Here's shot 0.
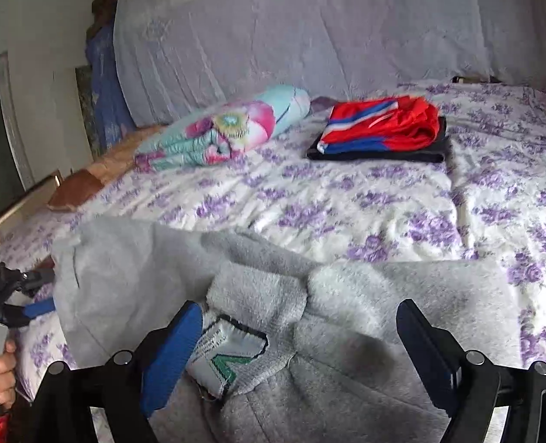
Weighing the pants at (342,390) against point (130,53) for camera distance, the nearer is the pants at (342,390).
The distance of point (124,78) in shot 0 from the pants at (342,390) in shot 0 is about 1.44 metres.
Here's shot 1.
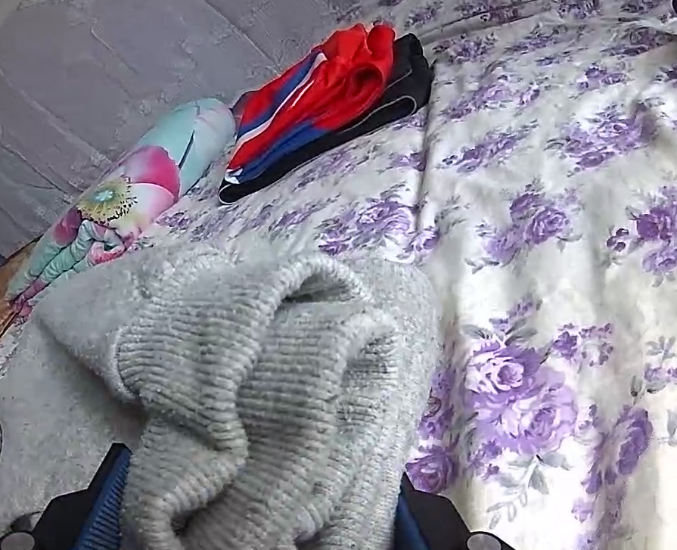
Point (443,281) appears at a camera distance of 0.20 metres.
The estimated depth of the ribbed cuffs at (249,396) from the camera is 0.09 metres.
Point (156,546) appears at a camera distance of 0.07 metres.
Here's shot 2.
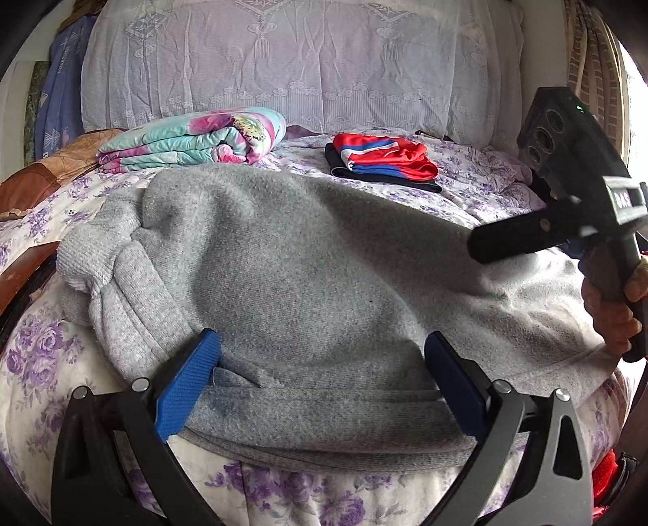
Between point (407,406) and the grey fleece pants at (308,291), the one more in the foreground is point (407,406).
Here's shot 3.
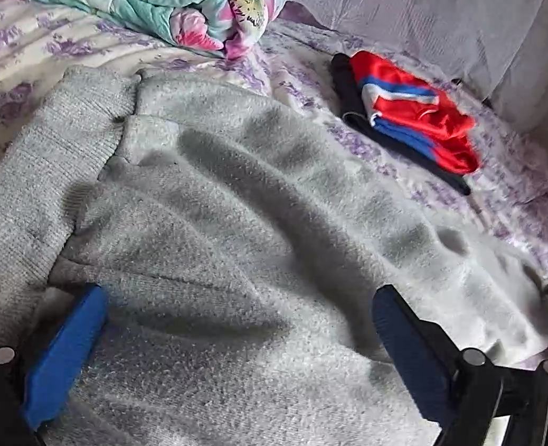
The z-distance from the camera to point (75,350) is 0.08 metres.
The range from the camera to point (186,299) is 0.11 metres.
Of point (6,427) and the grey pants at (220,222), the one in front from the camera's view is point (6,427).
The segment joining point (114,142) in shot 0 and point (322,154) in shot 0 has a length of 1.46 metres.
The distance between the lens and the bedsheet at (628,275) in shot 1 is 0.14 metres.
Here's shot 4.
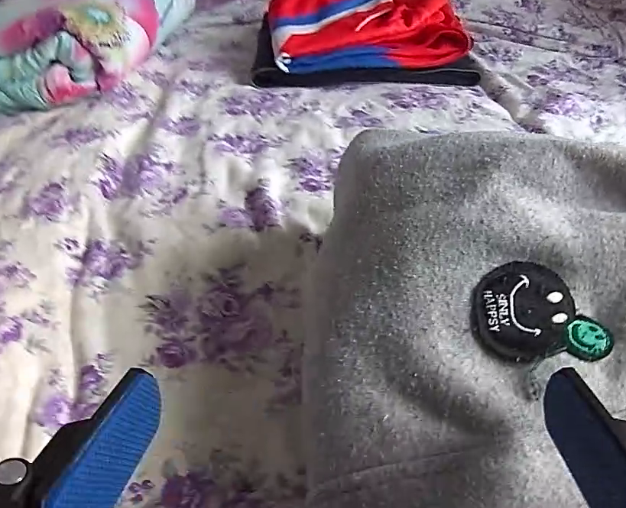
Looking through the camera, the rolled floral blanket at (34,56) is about 0.42 metres away.
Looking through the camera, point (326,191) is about 0.31 metres away.
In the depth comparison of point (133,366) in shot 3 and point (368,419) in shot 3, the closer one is point (133,366) in shot 3.
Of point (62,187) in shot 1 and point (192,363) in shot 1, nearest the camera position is point (192,363) in shot 1.
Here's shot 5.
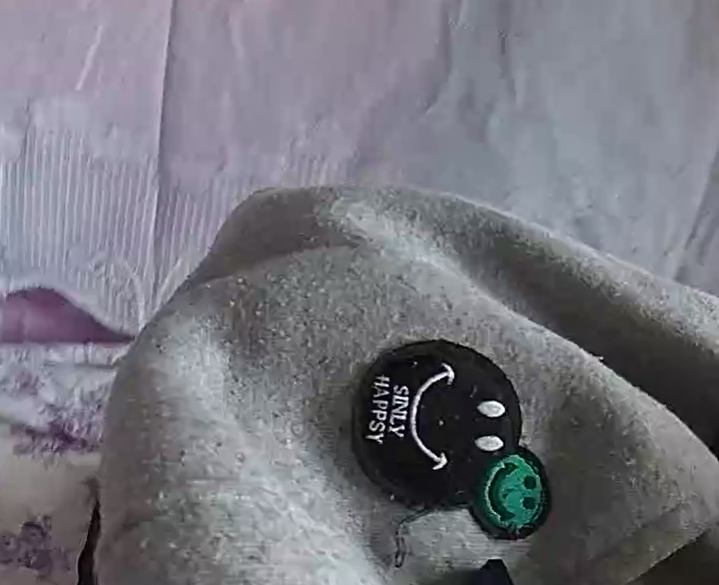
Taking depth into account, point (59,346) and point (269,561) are 0.47 metres apart.
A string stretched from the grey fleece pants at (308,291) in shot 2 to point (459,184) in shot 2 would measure 0.70 metres.
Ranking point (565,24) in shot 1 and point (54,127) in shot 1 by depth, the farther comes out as point (54,127) in shot 1.
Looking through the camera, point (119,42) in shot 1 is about 0.82 metres away.
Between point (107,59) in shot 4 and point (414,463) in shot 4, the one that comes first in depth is point (414,463) in shot 4.
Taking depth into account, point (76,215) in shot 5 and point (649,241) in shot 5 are 0.50 metres apart.
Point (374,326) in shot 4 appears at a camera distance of 0.15 metres.
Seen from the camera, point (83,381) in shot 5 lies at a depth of 0.44 metres.
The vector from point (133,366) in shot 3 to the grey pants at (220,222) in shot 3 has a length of 0.07 metres.
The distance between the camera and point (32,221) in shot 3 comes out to 0.09 metres.
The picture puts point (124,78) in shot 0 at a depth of 1.03 metres.
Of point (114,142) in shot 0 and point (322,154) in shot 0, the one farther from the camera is point (114,142) in shot 0.
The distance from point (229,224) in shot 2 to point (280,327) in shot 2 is 0.06 metres.
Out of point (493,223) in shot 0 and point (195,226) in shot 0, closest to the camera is point (493,223) in shot 0.
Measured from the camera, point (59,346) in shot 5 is 0.48 metres away.
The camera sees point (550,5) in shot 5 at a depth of 0.47 metres.
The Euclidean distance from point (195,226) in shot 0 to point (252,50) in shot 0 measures 0.75 metres.
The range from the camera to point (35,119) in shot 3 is 0.11 metres.
